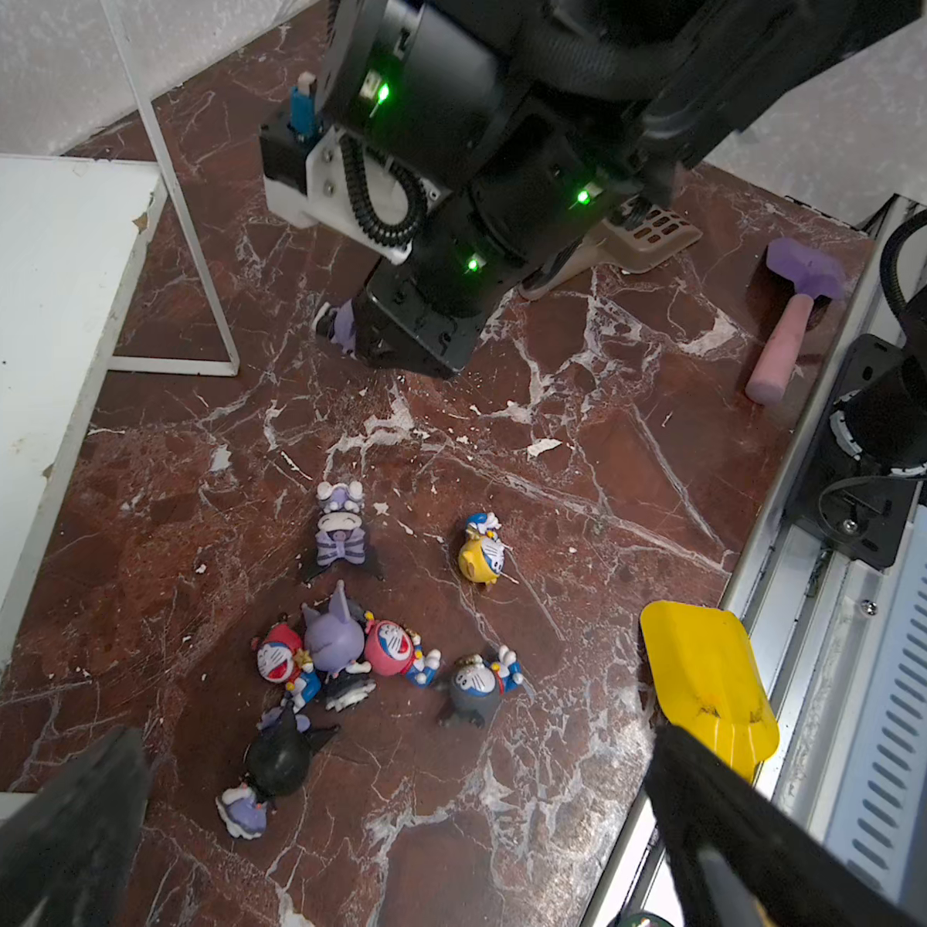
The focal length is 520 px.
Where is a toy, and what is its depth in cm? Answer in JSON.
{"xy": [483, 551], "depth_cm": 33.1}
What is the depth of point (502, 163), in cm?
20.7
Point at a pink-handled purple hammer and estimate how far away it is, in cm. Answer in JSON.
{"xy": [818, 278], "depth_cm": 45.8}
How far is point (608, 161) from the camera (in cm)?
18.9
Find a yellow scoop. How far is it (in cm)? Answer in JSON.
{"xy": [710, 690], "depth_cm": 30.0}
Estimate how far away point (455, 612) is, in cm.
34.2
